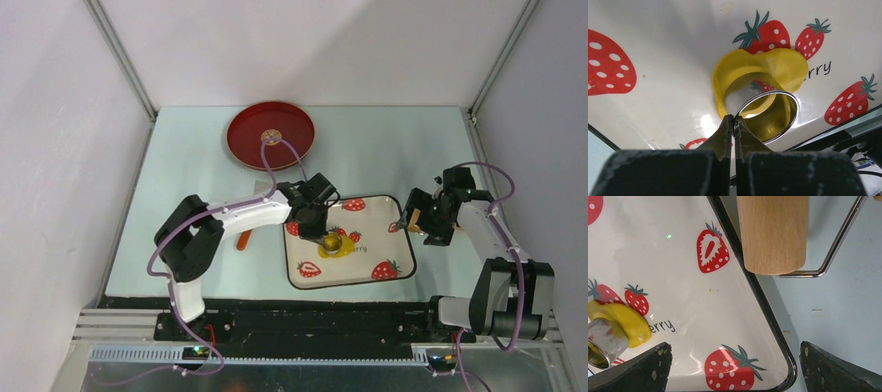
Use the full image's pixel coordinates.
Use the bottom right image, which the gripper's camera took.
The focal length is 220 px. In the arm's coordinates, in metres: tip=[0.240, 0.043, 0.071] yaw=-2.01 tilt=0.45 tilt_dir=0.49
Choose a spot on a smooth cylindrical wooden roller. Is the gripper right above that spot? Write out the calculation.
Smooth cylindrical wooden roller: at (772, 232)
Going straight down, the gripper lands at: (757, 306)
Error right in the image ~ 0.015 m
Error up in the image ~ 0.070 m
Image right, in the arm's axes = (cos(yaw), sin(yaw)) = (cos(-2.01), sin(-2.01)) = (-0.425, -0.905)
Image up, in the arm's axes = (-sin(yaw), cos(yaw)) = (0.905, -0.425)
Move = error right * image right + error up * image up = 0.015 * (-0.425, -0.905) + 0.070 * (0.905, -0.425) = (0.057, -0.043) m
Goal = tip + move = (0.240, 0.043) + (0.057, -0.043) = (0.297, 0.000) m
Length of the move = sqrt(0.057**2 + (-0.043)**2) = 0.071 m
Lined up (within 0.02 m)? 0.071 >= 0.02, so no
